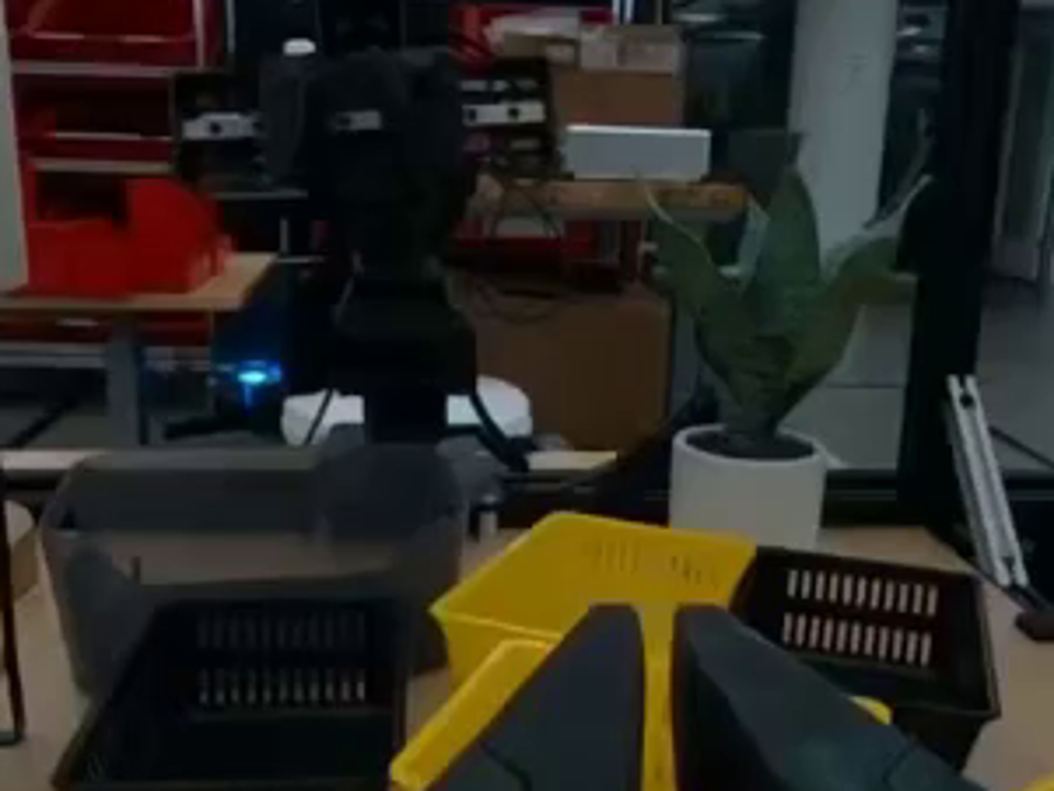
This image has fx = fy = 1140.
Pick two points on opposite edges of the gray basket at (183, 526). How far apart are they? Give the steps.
Real size ≈ 19.7 cm
Edges: (50, 576), (459, 546)
Size in pixels = √((459 - 50)² + (576 - 546)²) = 410 px
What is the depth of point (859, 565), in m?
0.553
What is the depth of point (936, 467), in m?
0.768
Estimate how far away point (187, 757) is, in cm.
48.5
